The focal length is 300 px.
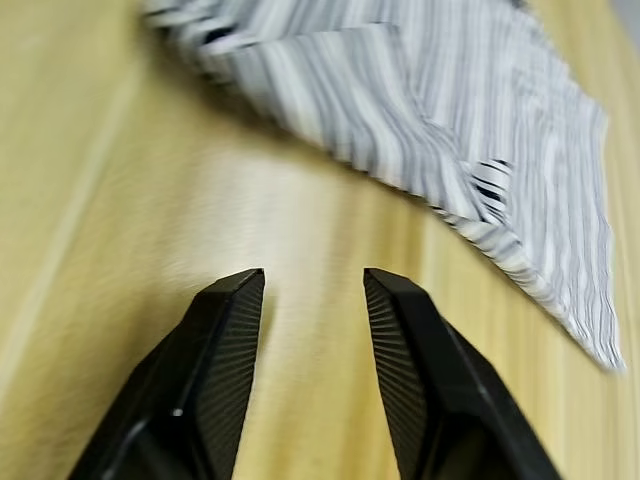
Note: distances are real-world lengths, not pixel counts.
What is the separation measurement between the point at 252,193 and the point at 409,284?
0.248 feet

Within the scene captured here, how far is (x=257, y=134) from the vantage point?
5.06 inches

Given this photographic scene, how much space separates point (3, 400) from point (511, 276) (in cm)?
25.3

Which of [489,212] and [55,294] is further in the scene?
[489,212]

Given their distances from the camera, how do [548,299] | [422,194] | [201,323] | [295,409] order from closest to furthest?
[201,323] → [295,409] → [422,194] → [548,299]

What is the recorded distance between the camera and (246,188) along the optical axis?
0.12 metres

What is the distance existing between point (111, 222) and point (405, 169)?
13.5cm

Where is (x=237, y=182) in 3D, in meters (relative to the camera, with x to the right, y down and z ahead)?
(-0.032, -0.030, 0.121)

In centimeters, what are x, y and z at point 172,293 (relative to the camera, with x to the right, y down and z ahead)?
(-4.9, 1.2, 10.3)

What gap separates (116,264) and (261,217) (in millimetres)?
53

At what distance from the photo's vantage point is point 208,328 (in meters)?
0.06

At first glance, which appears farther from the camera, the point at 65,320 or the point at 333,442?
the point at 333,442

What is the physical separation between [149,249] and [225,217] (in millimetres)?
29

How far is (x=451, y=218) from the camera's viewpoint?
0.18 m

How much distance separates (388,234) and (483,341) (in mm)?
91

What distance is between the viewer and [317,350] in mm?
128

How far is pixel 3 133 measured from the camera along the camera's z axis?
8.4 centimetres

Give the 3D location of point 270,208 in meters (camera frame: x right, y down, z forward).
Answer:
(-0.020, -0.021, 0.127)

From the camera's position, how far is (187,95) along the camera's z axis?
115 mm

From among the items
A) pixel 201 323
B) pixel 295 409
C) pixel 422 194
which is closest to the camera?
pixel 201 323

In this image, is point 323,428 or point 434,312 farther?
point 323,428

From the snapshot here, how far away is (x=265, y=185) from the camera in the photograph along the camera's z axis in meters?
0.13

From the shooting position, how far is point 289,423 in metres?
0.12
